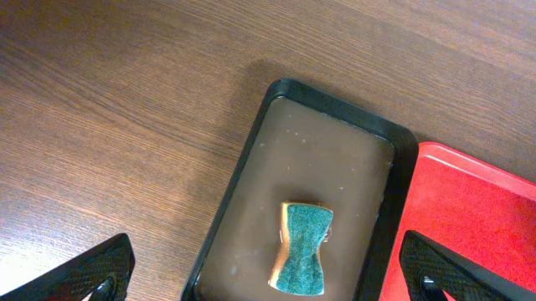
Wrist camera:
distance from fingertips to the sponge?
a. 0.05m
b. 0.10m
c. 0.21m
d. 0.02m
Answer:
c
